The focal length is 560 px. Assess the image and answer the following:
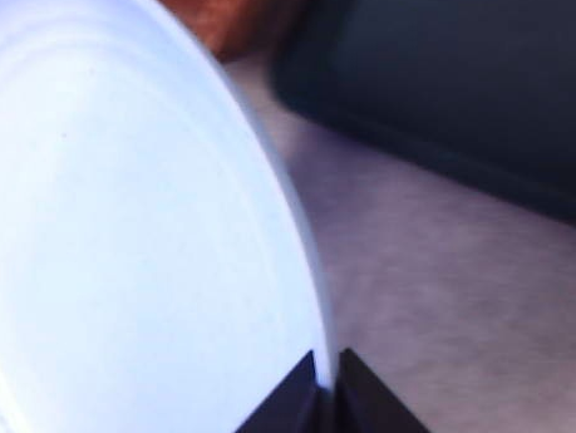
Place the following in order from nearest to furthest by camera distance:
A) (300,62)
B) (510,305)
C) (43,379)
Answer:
(43,379) → (510,305) → (300,62)

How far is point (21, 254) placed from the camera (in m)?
0.197

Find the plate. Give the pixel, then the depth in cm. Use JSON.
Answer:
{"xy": [80, 257], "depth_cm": 17.8}

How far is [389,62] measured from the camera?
1.056 feet

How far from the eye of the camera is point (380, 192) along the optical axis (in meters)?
0.308

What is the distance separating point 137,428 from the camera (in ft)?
0.559

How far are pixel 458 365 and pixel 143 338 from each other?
0.165 metres

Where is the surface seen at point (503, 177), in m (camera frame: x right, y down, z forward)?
(0.108, -0.020, 0.277)

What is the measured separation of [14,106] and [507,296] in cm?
22.0

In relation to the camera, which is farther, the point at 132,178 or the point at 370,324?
the point at 370,324

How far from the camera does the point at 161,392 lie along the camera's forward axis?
6.44 inches

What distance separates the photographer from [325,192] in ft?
1.057

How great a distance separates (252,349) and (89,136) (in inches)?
3.02

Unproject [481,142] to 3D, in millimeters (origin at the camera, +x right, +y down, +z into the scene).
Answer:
(100, -38, 288)

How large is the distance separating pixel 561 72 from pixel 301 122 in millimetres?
144

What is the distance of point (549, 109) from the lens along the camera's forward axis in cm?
27.7

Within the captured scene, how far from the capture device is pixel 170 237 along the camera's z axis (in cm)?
15.4
